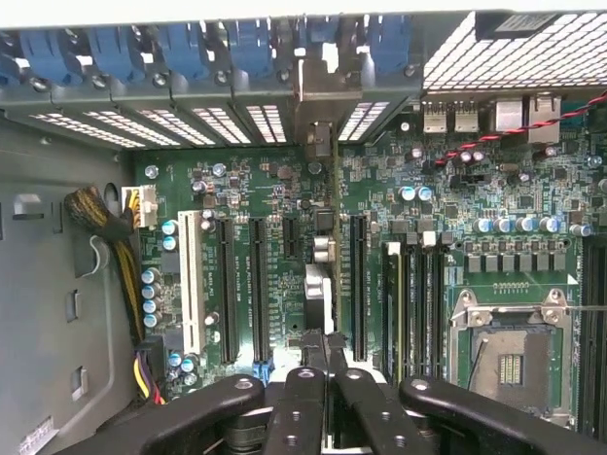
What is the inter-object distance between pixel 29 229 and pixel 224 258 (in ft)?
0.346

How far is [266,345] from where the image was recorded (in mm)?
240

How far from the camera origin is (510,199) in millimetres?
235

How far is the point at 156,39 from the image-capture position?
0.387 feet

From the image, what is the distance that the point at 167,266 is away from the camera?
0.233m

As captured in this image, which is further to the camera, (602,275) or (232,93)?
(602,275)

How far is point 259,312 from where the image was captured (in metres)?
0.239

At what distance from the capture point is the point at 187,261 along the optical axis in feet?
0.743

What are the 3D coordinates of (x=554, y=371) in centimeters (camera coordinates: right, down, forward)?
(15.9, 9.2, 24.1)

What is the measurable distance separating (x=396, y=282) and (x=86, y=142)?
0.183m

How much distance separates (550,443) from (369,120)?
131mm

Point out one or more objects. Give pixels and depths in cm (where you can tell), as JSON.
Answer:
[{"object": "memory sockets", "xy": [413, 303], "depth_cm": 23.8}, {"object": "gpu", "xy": [318, 235]}, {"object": "blue slot latches", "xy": [247, 42], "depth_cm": 10.9}]

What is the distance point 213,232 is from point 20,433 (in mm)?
130

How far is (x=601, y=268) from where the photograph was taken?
235mm

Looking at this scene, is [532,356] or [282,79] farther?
[532,356]

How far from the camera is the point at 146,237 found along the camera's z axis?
0.777 ft

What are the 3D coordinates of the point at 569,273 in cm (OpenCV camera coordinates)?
(16.6, 2.9, 23.8)
